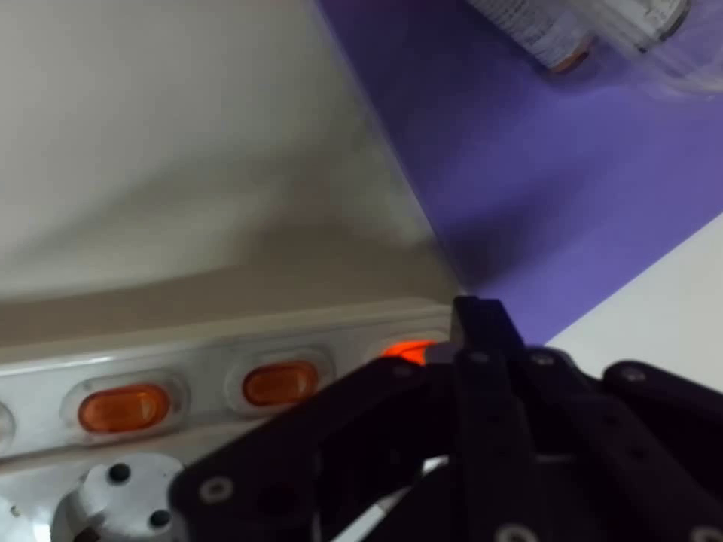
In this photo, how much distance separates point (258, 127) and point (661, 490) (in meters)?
0.157

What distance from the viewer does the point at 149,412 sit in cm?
15.2

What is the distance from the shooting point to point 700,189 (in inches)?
9.65

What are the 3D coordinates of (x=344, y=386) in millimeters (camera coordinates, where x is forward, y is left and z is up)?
(114, 3, -24)

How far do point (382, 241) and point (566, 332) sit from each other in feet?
0.296

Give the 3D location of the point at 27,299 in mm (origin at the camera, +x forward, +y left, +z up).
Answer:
(170, 100, -9)

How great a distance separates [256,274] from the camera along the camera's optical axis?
0.190 m

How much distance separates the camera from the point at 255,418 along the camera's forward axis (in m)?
0.160

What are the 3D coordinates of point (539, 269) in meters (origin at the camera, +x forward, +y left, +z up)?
(0.223, -0.073, 0.001)

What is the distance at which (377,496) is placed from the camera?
0.115 metres

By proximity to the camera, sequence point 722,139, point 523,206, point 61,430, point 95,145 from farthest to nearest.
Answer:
point 722,139 → point 523,206 → point 95,145 → point 61,430

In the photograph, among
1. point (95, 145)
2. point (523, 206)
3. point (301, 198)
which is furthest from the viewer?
point (523, 206)

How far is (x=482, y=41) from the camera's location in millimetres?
210

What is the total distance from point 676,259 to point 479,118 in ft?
0.378

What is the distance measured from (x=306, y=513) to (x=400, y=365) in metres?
0.041

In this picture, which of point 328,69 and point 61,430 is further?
point 328,69

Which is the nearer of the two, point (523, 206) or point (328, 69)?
point (328, 69)

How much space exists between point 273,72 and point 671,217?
181 millimetres

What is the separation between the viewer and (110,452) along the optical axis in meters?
0.149

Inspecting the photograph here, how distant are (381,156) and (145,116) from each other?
0.079 meters

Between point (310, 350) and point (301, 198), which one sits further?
point (301, 198)

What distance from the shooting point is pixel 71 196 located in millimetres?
172

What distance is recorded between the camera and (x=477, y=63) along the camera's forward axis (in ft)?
0.688
